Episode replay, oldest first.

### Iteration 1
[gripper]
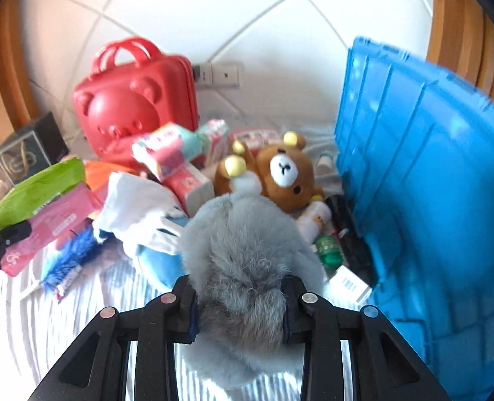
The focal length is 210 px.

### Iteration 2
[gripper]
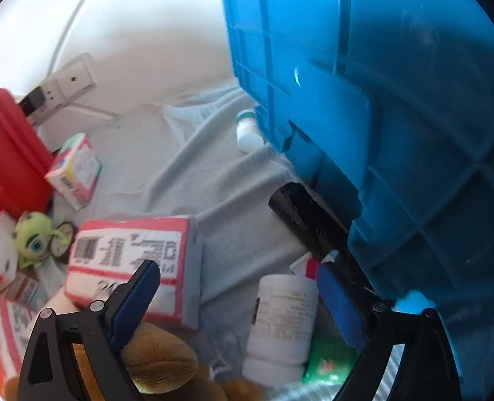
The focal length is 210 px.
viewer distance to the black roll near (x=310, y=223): 0.165 meters.
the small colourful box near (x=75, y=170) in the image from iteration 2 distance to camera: 0.194 meters.
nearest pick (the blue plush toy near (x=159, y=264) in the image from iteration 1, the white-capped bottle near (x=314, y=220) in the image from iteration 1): The blue plush toy.
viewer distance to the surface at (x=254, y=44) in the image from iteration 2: 0.125 meters.
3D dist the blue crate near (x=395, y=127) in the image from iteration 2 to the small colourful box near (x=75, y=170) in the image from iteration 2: 0.304 meters.
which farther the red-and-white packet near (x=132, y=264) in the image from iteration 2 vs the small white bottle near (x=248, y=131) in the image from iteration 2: The small white bottle.
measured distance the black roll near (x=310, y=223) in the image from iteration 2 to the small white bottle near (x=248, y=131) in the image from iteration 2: 0.141 meters.
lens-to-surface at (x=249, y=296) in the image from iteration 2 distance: 0.157 meters.
